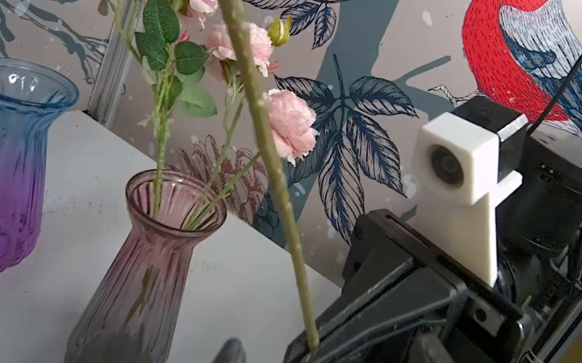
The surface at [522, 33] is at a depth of 60.3 centimetres.
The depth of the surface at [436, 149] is 18.0 centimetres.
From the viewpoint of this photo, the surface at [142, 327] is 43.5 centimetres away.
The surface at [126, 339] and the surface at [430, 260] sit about 34.0 centimetres from each other.
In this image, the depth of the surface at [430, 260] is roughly 21.1 centimetres.
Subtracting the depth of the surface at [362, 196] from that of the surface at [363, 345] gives -60.7 centimetres.
